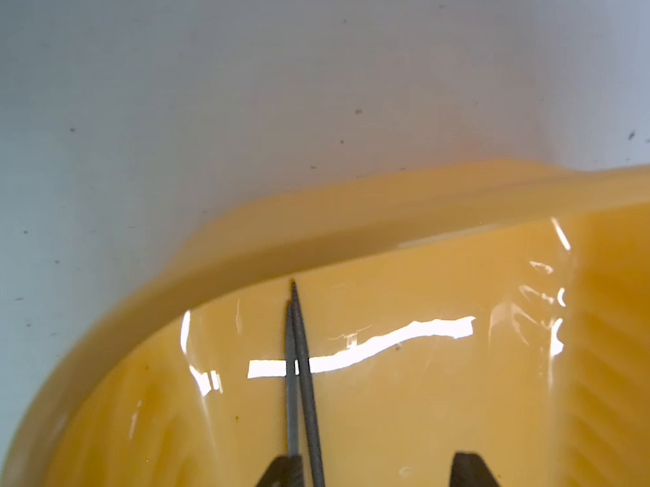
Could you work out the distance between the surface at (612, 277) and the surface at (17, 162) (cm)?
17.3

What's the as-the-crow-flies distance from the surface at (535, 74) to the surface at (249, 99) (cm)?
8.7

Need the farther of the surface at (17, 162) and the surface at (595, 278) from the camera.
surface at (595, 278)

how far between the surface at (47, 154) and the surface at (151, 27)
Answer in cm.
3.9

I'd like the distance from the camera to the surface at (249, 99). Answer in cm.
12.1

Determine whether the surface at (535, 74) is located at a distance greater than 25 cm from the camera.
No.

